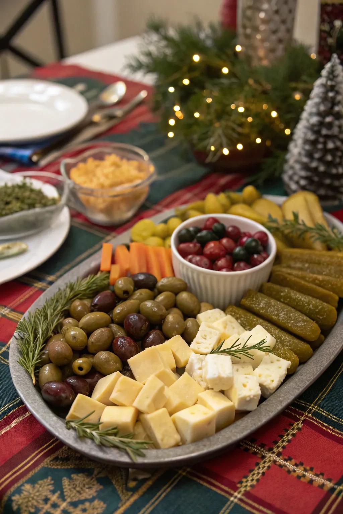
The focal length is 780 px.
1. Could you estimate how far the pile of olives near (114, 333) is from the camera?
71.9 cm.
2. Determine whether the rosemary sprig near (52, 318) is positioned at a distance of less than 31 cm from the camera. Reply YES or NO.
NO.
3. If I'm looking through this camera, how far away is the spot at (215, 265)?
77.7 cm.
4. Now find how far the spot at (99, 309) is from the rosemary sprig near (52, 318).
4.5 cm.
